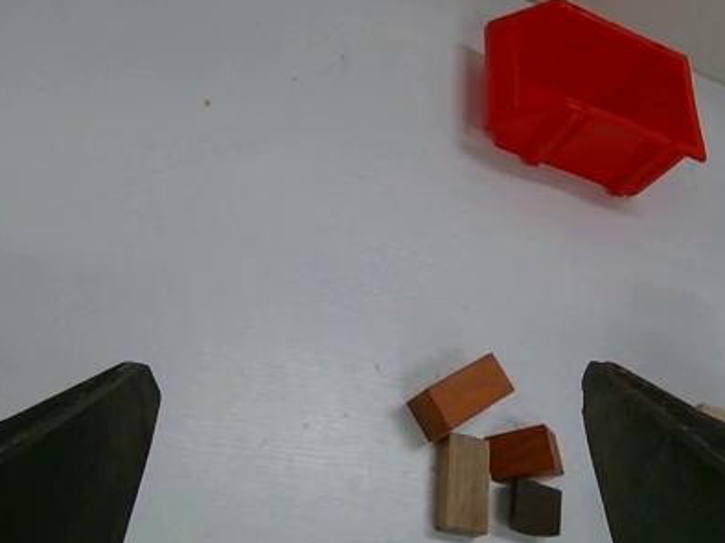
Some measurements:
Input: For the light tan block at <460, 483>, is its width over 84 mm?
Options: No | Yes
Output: No
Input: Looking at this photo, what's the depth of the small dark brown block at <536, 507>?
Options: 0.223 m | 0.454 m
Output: 0.454 m
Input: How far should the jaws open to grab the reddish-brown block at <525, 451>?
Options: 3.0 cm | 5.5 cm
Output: 3.0 cm
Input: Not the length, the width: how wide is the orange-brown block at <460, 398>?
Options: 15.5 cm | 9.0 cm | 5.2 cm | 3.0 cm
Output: 3.0 cm
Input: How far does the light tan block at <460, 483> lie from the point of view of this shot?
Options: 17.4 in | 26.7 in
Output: 17.4 in
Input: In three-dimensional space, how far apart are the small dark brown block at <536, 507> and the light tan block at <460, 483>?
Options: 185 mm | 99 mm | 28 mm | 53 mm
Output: 53 mm
